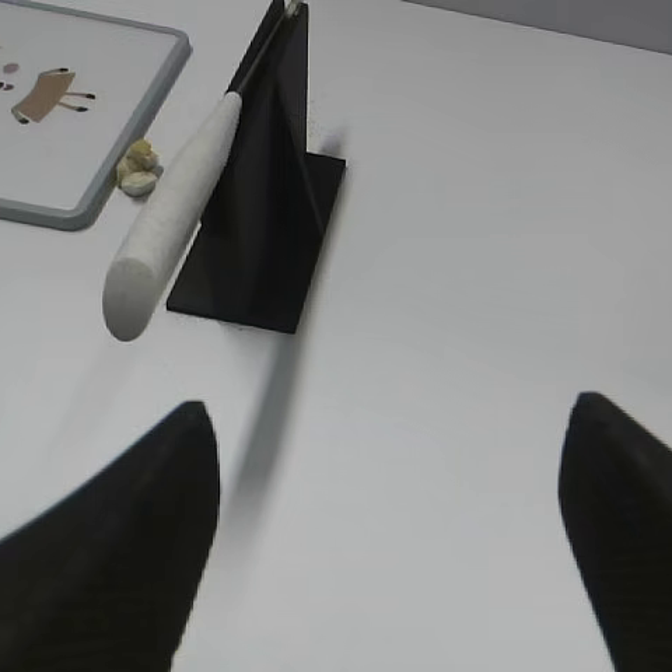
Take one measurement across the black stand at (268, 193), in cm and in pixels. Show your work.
Actual size: about 17.0 cm
Edge pixels: (230, 320), (307, 63)
Size in pixels = sqrt((307 - 230)^2 + (320 - 63)^2) = 268 px
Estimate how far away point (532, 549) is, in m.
0.35
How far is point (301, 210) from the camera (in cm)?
43.2
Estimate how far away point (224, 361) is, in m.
0.39
